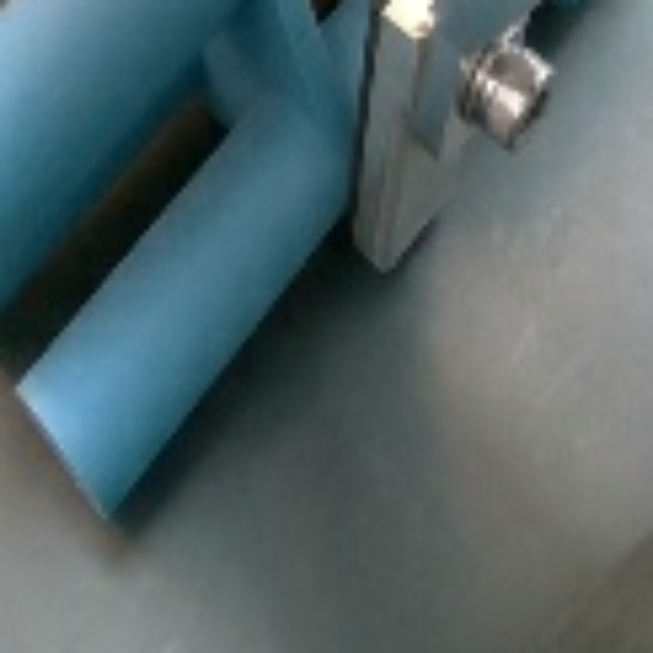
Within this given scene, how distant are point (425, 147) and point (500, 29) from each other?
1.7 centimetres

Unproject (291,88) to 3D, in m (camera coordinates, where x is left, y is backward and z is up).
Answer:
(0.006, -0.135, 0.029)

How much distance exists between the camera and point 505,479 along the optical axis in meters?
0.131

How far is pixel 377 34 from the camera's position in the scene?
0.374 ft

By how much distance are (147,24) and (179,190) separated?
0.033 metres

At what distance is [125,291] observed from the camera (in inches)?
4.93

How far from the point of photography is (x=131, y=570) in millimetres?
123

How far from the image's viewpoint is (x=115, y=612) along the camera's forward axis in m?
0.120

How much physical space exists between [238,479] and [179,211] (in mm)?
33

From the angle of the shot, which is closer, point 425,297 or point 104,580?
point 104,580

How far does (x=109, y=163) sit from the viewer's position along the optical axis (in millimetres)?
129

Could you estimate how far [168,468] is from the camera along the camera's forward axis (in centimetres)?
12.8

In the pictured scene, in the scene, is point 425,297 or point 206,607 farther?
point 425,297

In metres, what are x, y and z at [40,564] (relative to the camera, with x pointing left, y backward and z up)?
(0.042, -0.122, -0.027)

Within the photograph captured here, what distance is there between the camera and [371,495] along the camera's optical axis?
5.06 inches

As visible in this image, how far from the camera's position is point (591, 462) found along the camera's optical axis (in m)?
0.132

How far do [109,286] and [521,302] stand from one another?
6.7cm

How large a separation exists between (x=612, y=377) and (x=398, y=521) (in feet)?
0.129

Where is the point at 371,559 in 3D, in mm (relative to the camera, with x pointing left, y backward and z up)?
(-6, -125, -25)

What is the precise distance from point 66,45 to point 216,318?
38 mm

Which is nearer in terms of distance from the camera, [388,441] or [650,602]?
[650,602]
